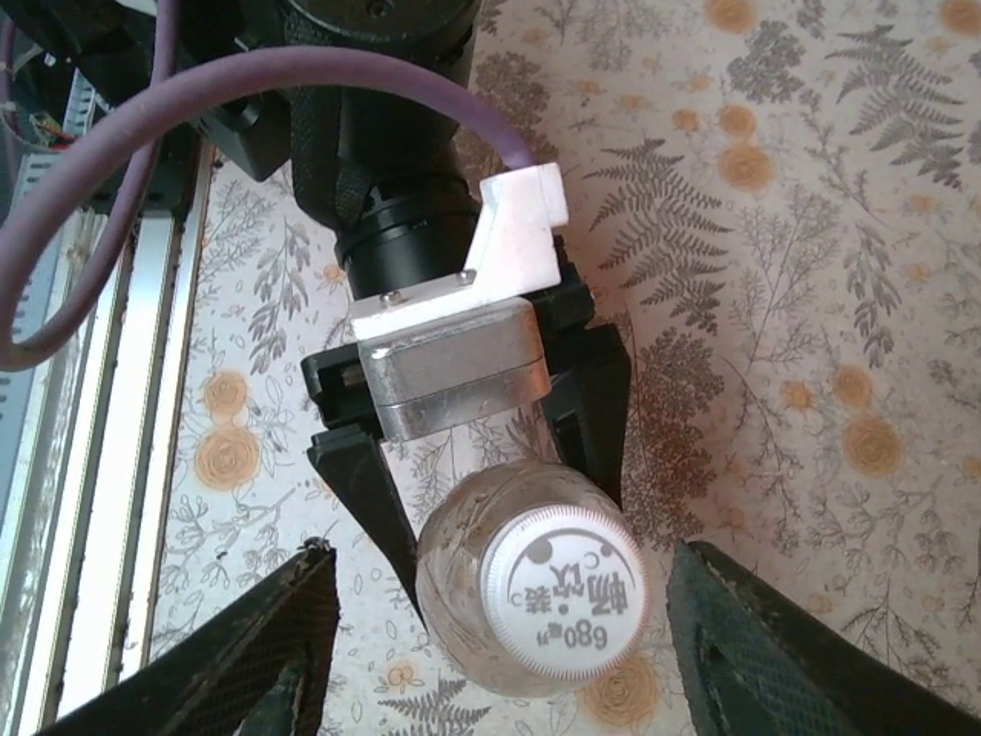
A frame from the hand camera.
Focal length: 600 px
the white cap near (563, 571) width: 2.8 cm
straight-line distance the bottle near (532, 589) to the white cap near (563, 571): 0.6 cm
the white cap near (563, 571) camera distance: 10.3 cm
